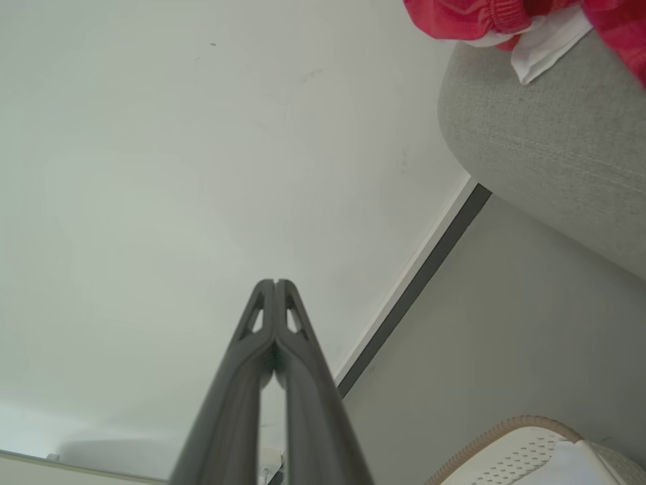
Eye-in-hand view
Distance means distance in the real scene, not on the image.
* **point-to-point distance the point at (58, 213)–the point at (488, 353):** 824 millimetres
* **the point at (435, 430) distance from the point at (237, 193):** 589 millimetres
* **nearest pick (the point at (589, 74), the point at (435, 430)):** the point at (589, 74)
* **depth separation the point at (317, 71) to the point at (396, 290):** 223 millimetres
